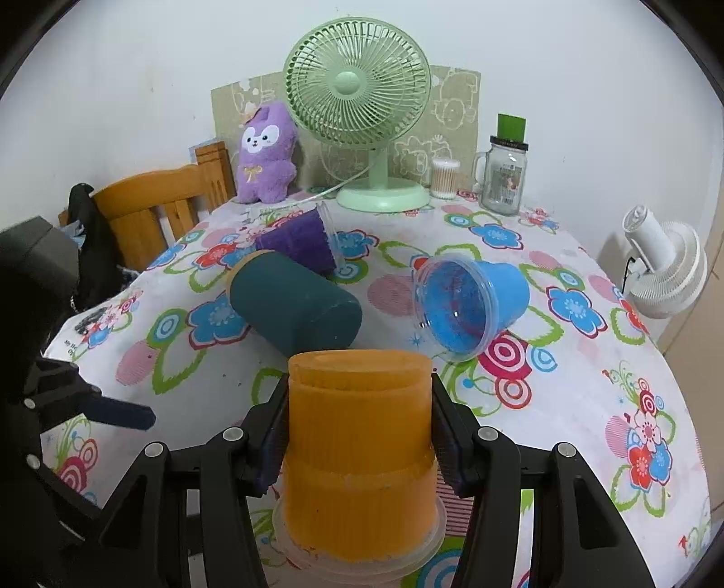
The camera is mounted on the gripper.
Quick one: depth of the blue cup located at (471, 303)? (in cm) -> 22.1 centimeters.
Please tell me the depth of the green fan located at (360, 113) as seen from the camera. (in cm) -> 31.2 centimeters.
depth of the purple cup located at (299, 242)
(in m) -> 0.258 meters.
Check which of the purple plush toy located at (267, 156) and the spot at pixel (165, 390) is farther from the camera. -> The purple plush toy located at (267, 156).
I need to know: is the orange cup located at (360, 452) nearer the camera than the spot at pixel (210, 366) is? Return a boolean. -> True
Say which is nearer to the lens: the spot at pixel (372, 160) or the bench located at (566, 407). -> The bench located at (566, 407).
